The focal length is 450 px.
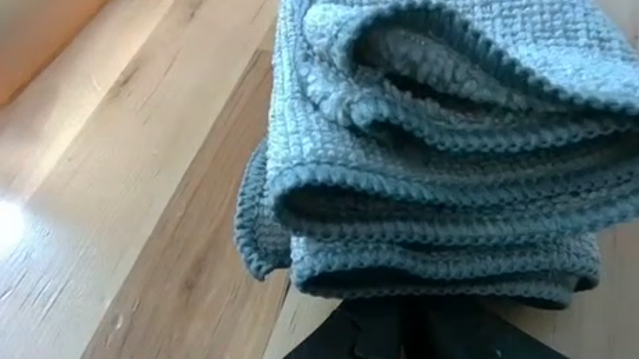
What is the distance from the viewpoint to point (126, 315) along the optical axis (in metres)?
0.112

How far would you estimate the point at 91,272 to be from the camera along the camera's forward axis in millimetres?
120

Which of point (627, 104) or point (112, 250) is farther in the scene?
point (112, 250)

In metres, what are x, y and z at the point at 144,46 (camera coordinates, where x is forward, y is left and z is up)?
(0.163, 0.060, 0.046)

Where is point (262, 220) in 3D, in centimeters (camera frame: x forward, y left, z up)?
(8.7, 1.1, -0.8)

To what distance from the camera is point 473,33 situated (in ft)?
0.207

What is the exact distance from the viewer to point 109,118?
148mm

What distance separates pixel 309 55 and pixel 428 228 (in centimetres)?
3.6

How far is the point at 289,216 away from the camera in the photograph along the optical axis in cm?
7.2

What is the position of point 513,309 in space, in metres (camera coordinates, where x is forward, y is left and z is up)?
(0.094, -0.043, -0.029)

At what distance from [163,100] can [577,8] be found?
0.389ft

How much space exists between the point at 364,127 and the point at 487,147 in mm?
20

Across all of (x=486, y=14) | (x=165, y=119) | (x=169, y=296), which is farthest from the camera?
(x=165, y=119)

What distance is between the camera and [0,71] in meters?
0.157

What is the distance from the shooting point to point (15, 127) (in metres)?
0.153

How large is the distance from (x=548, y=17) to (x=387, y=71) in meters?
0.034

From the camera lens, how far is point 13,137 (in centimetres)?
15.1

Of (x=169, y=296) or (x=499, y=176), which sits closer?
(x=499, y=176)

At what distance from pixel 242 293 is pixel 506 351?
6.7 cm

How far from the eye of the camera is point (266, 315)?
0.344 ft

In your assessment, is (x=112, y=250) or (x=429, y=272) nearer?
(x=429, y=272)

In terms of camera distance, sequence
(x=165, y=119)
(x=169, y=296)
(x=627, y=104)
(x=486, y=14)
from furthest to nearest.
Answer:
(x=165, y=119)
(x=169, y=296)
(x=486, y=14)
(x=627, y=104)
